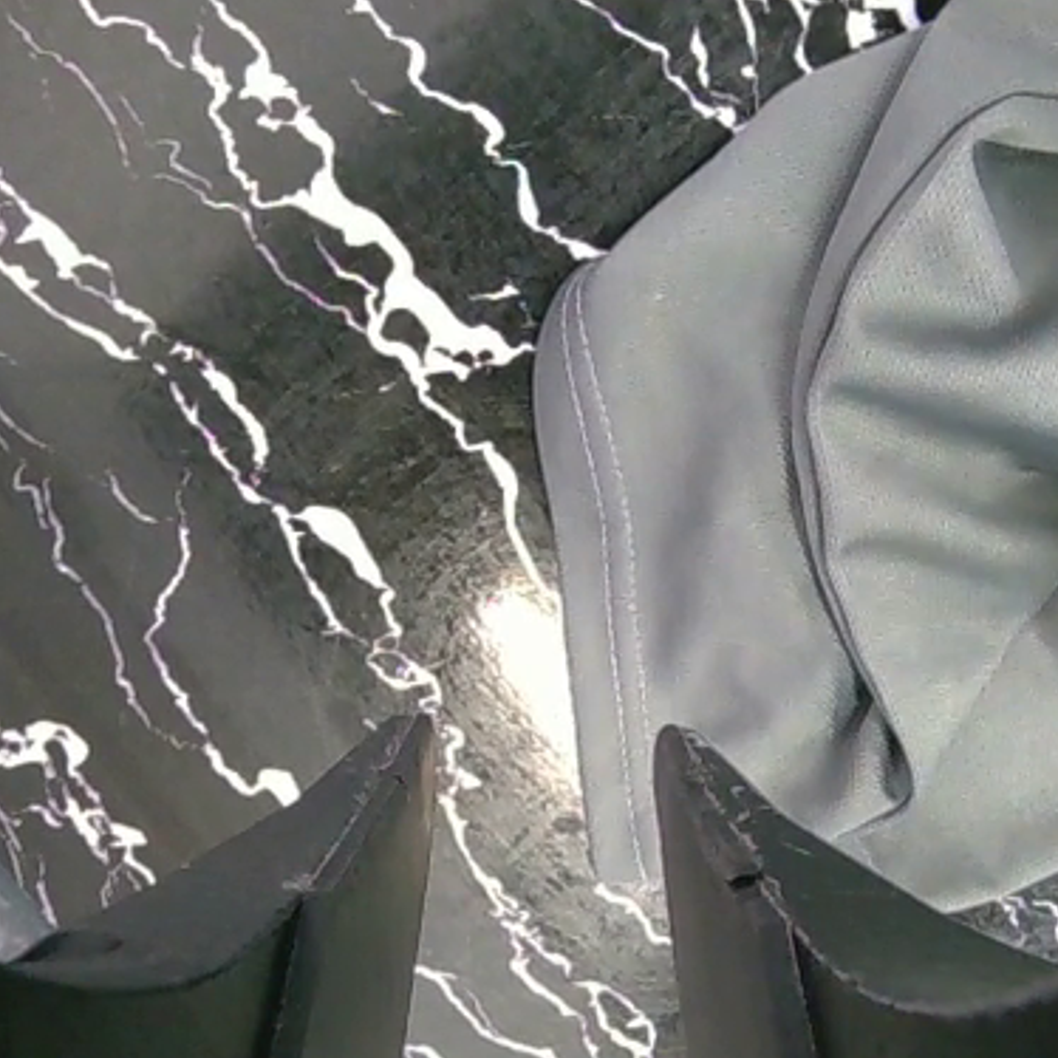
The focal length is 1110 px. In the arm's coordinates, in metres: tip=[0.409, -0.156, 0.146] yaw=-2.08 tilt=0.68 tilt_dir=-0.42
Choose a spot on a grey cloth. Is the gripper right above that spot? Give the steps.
Grey cloth: at (997, 434)
Spot straight below the gripper: (586, 587)
Error right in the picture ≈ 0.085 m
Error up in the picture ≈ 0.041 m
Picture right, in the arm's axes = (cos(yaw), sin(yaw)) = (cos(-2.08), sin(-2.08)) = (-0.487, -0.873)
Picture up, in the arm's axes = (-sin(yaw), cos(yaw)) = (0.873, -0.487)
Move = error right * picture right + error up * picture up = 0.085 * (-0.487, -0.873) + 0.041 * (0.873, -0.487) = (-0.006, -0.094) m
New position = tip + move = (0.409, -0.156) + (-0.006, -0.094) = (0.403, -0.250) m
Length of the move = sqrt((-0.006)^2 + (-0.094)^2) = 0.094 m
Lined up (within 0.02 m)? 0.094 >= 0.02, so no
